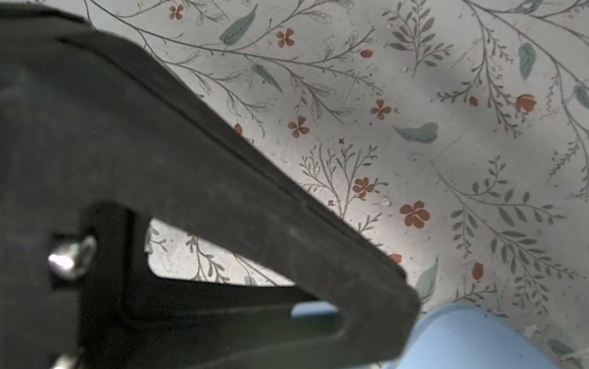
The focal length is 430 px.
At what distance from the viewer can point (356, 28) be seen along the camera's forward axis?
12.09 inches

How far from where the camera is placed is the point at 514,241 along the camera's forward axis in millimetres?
254

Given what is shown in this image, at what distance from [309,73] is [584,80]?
0.175m

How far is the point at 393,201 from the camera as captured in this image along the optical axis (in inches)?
10.72

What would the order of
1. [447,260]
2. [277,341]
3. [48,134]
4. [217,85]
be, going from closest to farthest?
[48,134]
[277,341]
[447,260]
[217,85]

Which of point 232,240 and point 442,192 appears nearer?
point 232,240

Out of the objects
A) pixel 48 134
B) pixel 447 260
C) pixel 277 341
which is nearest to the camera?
pixel 48 134

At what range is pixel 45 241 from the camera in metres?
0.059

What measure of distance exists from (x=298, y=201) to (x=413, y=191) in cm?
21.2

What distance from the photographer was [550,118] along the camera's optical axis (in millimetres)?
268

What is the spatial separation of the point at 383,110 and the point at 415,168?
0.143 ft

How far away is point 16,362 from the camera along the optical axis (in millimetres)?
63

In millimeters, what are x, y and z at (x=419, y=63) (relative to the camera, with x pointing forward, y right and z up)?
(293, 83, 74)

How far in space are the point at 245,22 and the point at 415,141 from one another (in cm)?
14.8

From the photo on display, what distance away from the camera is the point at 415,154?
0.910ft

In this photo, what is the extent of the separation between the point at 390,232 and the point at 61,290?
0.745 feet

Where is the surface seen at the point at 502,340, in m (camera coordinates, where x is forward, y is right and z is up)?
(0.206, 0.105, -0.073)

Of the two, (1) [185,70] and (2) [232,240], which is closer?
(2) [232,240]

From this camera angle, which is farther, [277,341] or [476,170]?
[476,170]

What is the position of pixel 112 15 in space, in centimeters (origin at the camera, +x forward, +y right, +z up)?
(34.8, -14.1, 12.0)

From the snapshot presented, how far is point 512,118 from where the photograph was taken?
27.2 centimetres

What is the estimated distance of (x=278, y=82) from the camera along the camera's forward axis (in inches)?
12.10

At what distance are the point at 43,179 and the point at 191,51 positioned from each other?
0.288m
